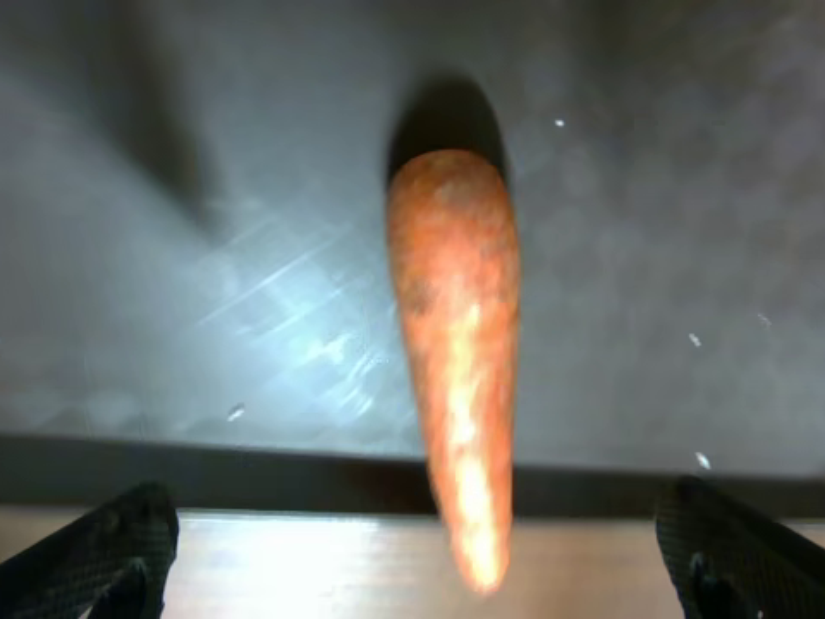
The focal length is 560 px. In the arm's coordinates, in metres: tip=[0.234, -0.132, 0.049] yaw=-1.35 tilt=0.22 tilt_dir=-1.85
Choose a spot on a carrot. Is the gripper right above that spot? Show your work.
Carrot: at (451, 215)
Where the gripper would land: (373, 326)
Offset right in the image: about 0.014 m
Offset up in the image: about 0.038 m
Image right, in the arm's axes = (cos(yaw), sin(yaw)) = (cos(-1.35), sin(-1.35)) = (0.219, -0.976)
Image up, in the arm's axes = (-sin(yaw), cos(yaw)) = (0.976, 0.219)
Move = offset right * image right + offset up * image up = 0.014 * (0.219, -0.976) + 0.038 * (0.976, 0.219) = (0.040, -0.005) m
Goal = tip + move = (0.234, -0.132) + (0.040, -0.005) = (0.274, -0.137) m
Length of the move = sqrt(0.040^2 + (-0.005)^2) = 0.040 m
Lined up (within 0.02 m)? 0.040 >= 0.02, so no
